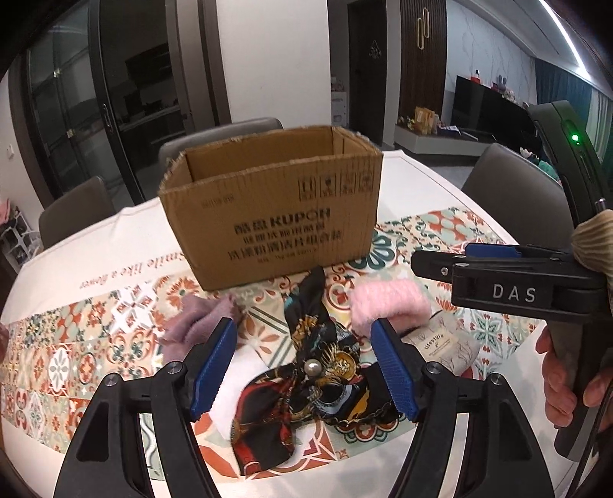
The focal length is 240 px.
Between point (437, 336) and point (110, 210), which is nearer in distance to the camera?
point (437, 336)

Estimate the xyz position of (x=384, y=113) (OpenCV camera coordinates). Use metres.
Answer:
(0.947, -1.733, 2.262)

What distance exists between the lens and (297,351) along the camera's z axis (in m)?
0.223

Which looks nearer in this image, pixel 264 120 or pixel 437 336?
pixel 437 336

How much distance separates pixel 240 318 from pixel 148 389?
0.205m

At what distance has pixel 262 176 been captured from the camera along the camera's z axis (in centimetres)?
20.1

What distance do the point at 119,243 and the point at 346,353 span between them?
49.3 cm

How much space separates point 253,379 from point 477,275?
0.653ft

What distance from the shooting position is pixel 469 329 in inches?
9.11

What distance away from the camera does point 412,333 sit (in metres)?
0.230

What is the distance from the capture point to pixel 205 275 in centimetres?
26.9

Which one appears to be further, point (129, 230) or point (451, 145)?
point (451, 145)

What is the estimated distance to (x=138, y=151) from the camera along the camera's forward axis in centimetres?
242.0

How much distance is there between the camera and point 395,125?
6.932 feet

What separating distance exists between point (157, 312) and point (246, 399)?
0.187 m

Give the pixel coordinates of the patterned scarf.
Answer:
(318, 375)

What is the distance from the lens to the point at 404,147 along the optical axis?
6.957 ft

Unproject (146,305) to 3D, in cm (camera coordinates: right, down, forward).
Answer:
(-22.9, 6.6, 28.3)
